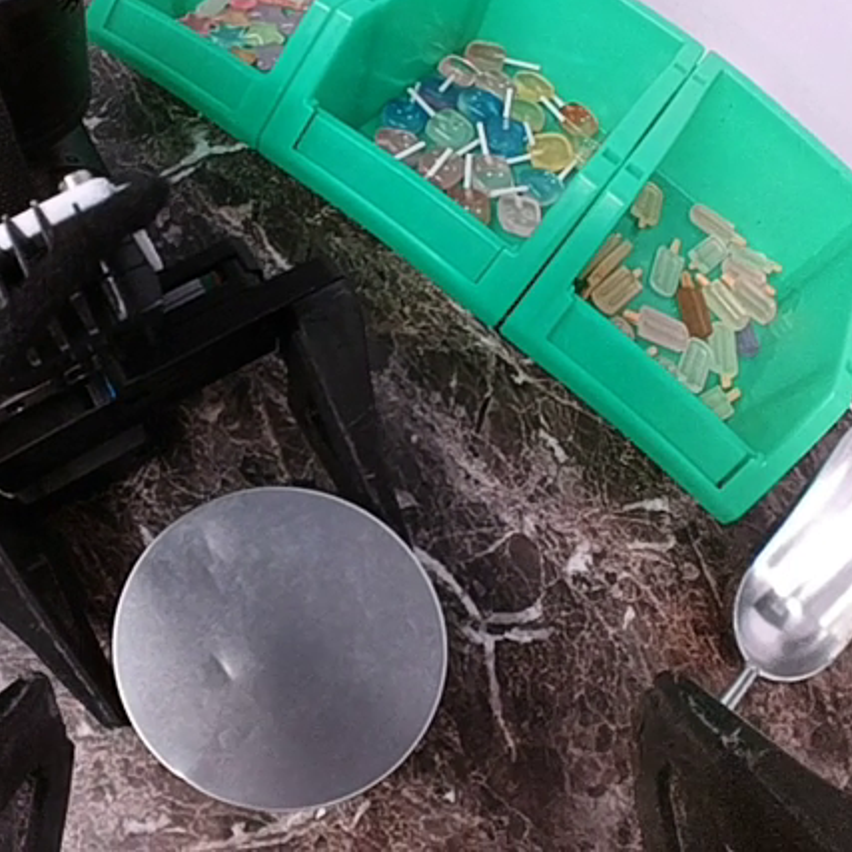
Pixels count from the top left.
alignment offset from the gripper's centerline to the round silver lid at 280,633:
1.7 cm left and 3.5 cm down
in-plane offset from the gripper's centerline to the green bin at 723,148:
18.9 cm right and 6.1 cm up
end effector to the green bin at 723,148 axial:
25.8 cm
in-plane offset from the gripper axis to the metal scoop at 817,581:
18.3 cm right and 8.0 cm down
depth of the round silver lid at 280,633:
15.4 cm
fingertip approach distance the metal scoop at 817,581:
10.0 cm
